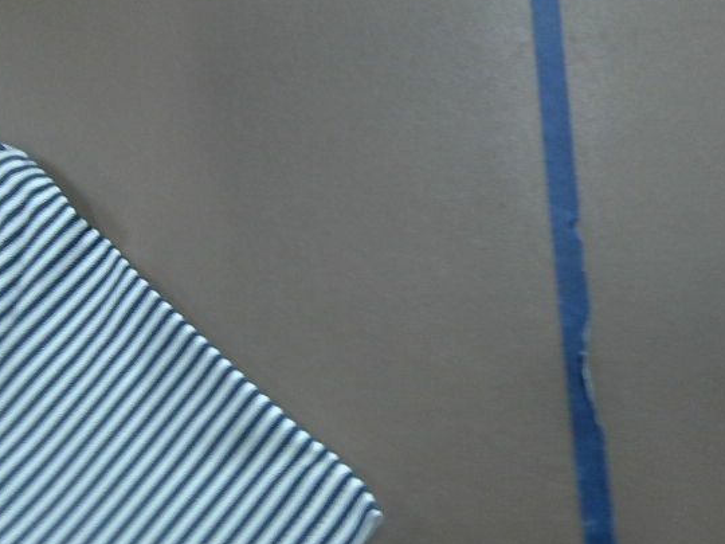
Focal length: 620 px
Prompt: Which is at a greater distance from the camera, the spot at (553, 372) or the spot at (247, 163)?
Response: spot at (247, 163)

Prompt: Find the distance between the spot at (259, 528) and the camera. [cm]
Response: 21.0

Prompt: Which is the closer of the two, the spot at (365, 177) or the spot at (637, 520)?
Response: spot at (637, 520)

